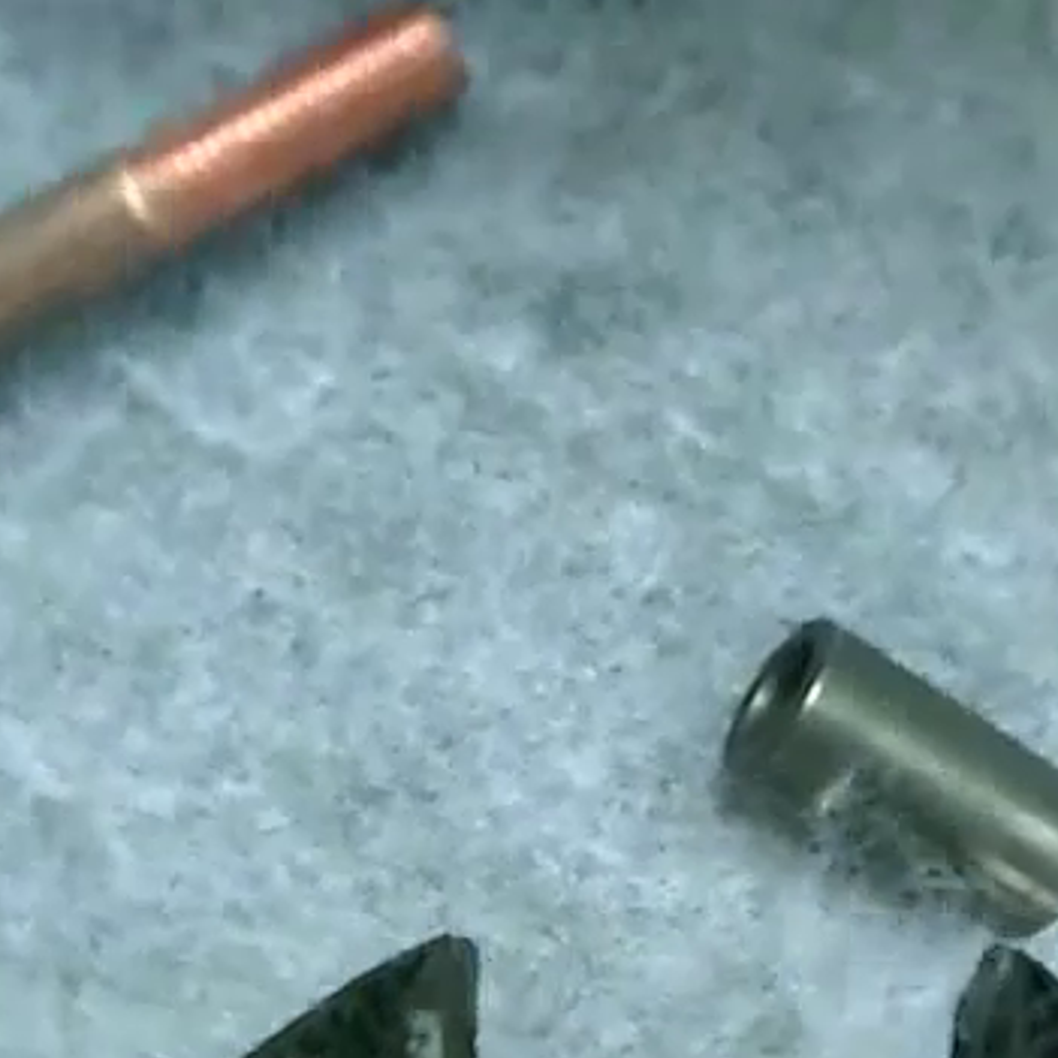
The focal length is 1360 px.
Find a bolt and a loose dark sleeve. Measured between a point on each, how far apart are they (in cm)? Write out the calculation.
Bolt: pixel (52, 257), depth ≈ 11.5 cm
Loose dark sleeve: pixel (914, 785), depth ≈ 13.0 cm
Gap in the image plane ≈ 8.8 cm
Depth gap = 13.0 - 11.5 = 1.5 cm
Total distance = sqrt(gap in the image plane^2 + depth gap^2) = sqrt(8.8^2 + 1.5^2) = 8.9 cm
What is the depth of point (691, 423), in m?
0.127
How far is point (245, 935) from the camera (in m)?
0.149
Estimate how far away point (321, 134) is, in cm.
11.3
